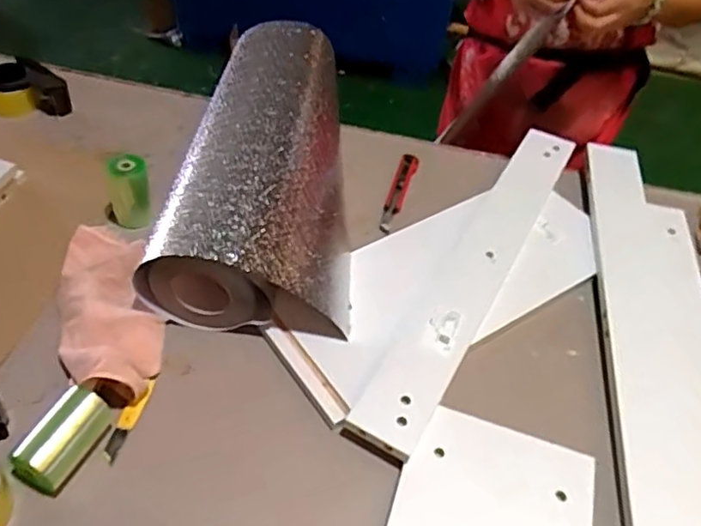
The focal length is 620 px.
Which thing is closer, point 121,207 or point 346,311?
point 346,311

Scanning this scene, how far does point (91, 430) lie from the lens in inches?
24.70

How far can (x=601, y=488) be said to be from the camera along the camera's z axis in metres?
0.676

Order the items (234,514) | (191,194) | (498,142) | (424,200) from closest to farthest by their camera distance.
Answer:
(234,514), (191,194), (424,200), (498,142)

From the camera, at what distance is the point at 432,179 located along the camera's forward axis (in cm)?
98.6

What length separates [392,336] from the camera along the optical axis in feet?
2.477

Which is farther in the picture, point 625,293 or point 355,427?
point 625,293

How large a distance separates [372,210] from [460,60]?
0.451 meters

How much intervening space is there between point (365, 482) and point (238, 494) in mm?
130

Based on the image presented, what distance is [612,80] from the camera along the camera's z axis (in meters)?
1.135

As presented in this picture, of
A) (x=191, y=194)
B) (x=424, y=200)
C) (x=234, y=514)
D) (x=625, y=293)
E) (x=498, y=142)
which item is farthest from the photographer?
(x=498, y=142)

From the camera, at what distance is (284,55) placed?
3.244ft

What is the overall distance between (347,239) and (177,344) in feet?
0.881

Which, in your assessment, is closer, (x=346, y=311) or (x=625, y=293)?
(x=346, y=311)

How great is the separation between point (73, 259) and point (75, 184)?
0.659 feet

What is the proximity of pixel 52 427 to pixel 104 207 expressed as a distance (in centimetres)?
37.5

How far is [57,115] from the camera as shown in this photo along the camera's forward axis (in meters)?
0.987

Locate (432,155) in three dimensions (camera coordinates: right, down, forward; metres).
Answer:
(0.129, -0.173, 1.024)

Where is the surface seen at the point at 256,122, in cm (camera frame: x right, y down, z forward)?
(-13.1, -19.4, 84.8)

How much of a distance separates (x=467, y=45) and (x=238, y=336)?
28.77 inches

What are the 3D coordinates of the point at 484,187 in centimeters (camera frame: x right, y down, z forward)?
(19.8, -11.5, 96.9)

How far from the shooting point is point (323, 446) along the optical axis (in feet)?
2.206

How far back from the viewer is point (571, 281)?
2.839 ft
